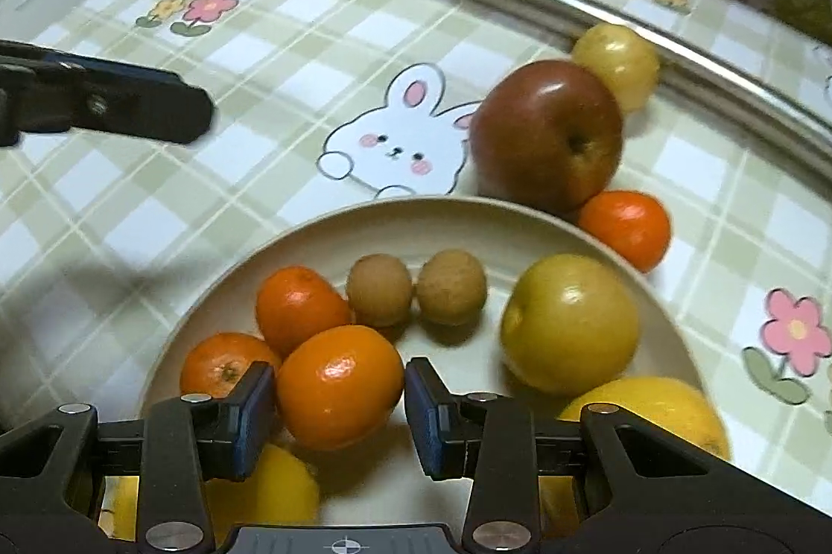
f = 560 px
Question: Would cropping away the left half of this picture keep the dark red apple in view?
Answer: yes

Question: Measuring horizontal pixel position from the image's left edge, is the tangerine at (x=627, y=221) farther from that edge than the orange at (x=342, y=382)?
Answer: yes

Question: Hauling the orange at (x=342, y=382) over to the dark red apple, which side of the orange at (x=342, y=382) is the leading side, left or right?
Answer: right

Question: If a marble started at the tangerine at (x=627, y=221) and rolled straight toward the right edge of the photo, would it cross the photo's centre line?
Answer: no

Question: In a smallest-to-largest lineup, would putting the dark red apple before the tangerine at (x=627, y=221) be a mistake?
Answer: yes

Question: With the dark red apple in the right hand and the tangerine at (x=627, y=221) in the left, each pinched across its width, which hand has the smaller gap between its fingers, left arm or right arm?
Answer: left arm

